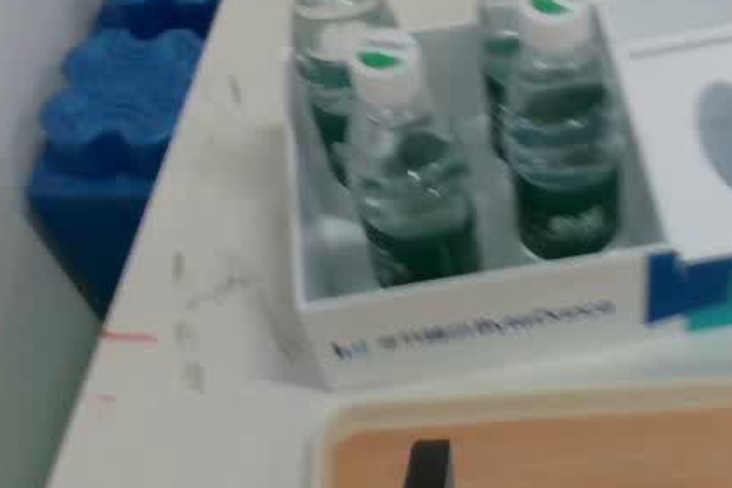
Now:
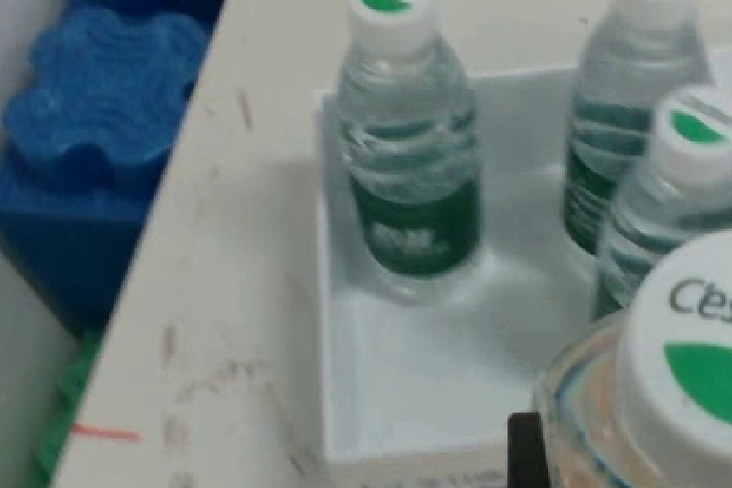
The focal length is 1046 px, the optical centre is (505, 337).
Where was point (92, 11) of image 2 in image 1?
[110, 31]
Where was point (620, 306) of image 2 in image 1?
[525, 181]
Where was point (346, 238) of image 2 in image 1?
[318, 176]
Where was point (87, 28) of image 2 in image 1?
[106, 44]
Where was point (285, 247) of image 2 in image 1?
[270, 190]
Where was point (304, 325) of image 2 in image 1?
[287, 247]
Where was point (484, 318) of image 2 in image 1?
hidden
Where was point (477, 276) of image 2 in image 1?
hidden
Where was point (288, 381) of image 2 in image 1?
[275, 289]
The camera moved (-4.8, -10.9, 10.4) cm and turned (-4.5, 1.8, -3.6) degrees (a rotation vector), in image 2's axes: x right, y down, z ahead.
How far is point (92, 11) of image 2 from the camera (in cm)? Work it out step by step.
Match in image 1: (110, 31)
Lens distortion: small
With the camera's turn undone = (110, 31) rotated by (4.5, -1.8, 3.6) degrees = (84, -91)
Shift in y = -91 - 11 = -102 px
Pixels from centre = -91 - 337 = -428 px
Depth = (focal length × move down - pixels from centre × move ahead) / shift = (1046 × (-10.9) - (-428) × 10.4) / (-102) = (-11401.4 - (-4451.2)) / (-102) = -6950.2 / (-102) = 68.1 cm
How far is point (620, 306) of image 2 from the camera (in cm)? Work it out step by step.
Match in image 1: (525, 181)
Lens distortion: small
With the camera's turn undone = (525, 181) rotated by (4.5, -1.8, 3.6) degrees = (505, 97)
Shift in y = 97 - 306 = -209 px
Pixels from centre = 97 - 337 = -240 px
Depth = (focal length × move down - pixels from centre × move ahead) / shift = (1046 × (-10.9) - (-240) × 10.4) / (-209) = (-11401.4 - (-2496)) / (-209) = -8905.4 / (-209) = 42.6 cm
